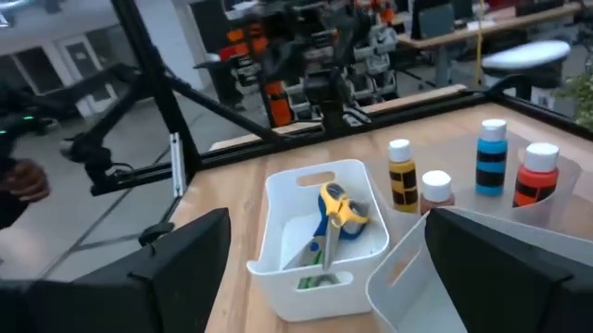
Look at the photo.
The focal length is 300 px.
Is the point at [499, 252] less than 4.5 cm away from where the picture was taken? no
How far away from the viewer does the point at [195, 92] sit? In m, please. I'd estimate 0.656 m.
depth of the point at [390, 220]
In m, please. Maybe 0.313 m.
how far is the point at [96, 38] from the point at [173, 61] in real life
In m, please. About 1.027 m.
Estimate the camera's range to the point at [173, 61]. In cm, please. The depth is 453.7 cm.
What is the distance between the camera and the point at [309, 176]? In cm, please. Roughly 48.6 cm from the viewpoint.
